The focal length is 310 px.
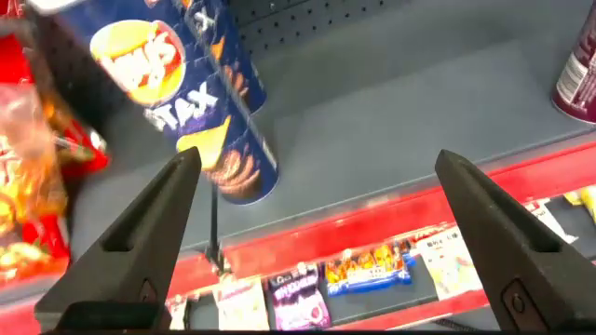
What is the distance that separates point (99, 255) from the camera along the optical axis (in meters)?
0.074

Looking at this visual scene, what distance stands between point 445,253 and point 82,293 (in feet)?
2.034

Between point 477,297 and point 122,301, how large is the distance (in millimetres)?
648

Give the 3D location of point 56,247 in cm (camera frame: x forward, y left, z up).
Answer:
(31.8, 25.2, -7.9)

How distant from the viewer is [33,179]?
1.138 ft

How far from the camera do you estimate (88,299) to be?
0.063 m

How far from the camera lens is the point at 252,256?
0.270 metres

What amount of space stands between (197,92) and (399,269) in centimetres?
51.9

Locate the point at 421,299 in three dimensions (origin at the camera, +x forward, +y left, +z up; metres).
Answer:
(0.566, -0.231, -0.235)

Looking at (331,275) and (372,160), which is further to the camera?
(331,275)

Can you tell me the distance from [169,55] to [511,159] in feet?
0.850

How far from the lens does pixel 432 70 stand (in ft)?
1.084

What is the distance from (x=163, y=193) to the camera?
9.7 centimetres

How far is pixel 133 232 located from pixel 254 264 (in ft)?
0.663

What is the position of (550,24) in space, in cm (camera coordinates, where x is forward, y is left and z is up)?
(31.8, -26.6, 15.5)

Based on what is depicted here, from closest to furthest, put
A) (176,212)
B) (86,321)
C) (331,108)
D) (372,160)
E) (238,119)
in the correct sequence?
(86,321)
(176,212)
(238,119)
(372,160)
(331,108)

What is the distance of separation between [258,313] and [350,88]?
48.7 cm

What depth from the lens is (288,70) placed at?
0.412 meters

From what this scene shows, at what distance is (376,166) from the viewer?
0.274m

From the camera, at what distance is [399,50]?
368 millimetres

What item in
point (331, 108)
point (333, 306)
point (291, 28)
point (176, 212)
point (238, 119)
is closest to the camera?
point (176, 212)

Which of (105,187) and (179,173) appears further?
(105,187)

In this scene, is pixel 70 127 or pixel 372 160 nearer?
pixel 372 160
